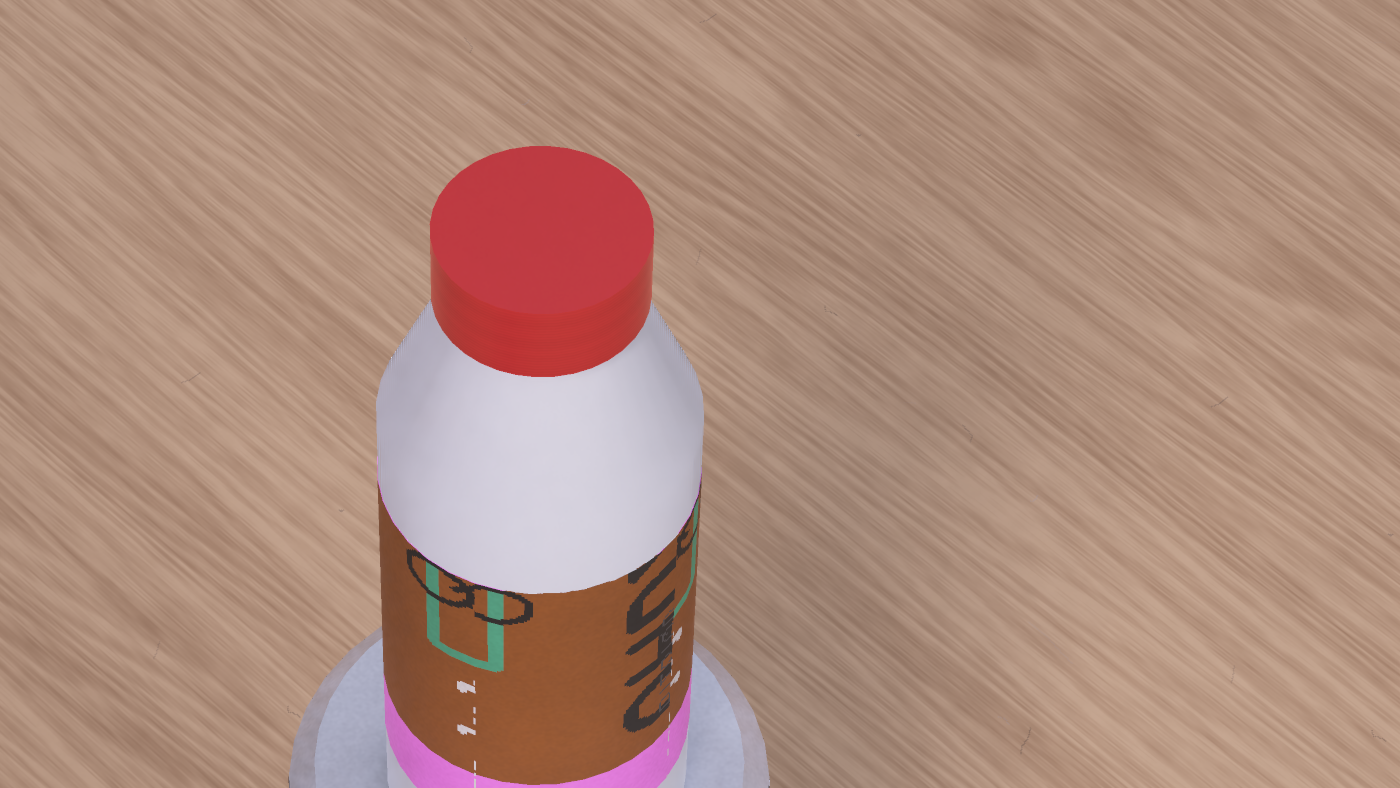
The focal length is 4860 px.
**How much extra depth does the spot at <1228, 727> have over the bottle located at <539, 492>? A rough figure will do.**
36 cm

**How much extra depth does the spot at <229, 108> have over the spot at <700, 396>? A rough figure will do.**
45 cm

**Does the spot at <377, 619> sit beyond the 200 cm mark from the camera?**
no

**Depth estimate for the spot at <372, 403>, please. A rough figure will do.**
107 cm

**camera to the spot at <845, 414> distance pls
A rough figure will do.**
108 cm

